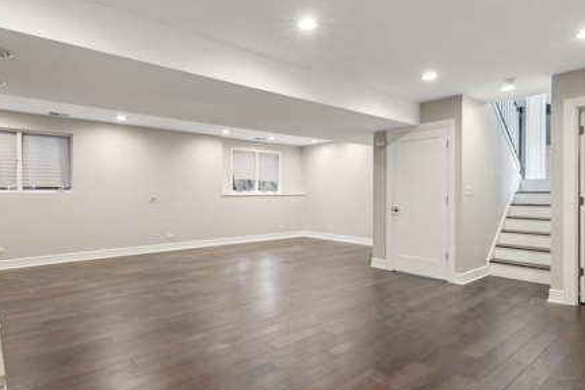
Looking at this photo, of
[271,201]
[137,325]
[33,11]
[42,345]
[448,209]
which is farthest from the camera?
[271,201]

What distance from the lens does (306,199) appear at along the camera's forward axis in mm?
9737

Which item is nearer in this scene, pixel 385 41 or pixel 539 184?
pixel 385 41

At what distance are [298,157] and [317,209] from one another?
151cm

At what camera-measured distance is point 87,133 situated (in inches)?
244

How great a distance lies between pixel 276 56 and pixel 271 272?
323 cm

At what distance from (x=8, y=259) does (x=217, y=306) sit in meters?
3.98

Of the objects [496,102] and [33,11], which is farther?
[496,102]

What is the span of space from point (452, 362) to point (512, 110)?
587 centimetres

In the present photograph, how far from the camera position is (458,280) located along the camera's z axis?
16.0 ft

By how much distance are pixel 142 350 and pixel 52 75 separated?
237 cm

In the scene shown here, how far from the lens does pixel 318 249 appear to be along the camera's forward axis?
7.55 m

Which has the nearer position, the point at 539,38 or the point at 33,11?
the point at 33,11

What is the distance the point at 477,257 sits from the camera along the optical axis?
17.1ft

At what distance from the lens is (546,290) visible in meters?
4.58

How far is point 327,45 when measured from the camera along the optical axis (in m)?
3.18

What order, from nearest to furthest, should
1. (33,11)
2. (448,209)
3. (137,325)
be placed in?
(33,11) → (137,325) → (448,209)

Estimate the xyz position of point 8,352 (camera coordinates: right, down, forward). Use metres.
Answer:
(-2.15, 1.20, 2.55)

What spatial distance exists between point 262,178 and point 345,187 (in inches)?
83.8

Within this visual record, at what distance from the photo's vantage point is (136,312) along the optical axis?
354 cm

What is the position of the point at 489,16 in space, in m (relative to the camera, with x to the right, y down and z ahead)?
(1.43, -1.30, 2.75)

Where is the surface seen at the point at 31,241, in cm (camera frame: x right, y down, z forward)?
(-429, 77, 557)

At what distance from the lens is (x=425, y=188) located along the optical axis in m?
5.24
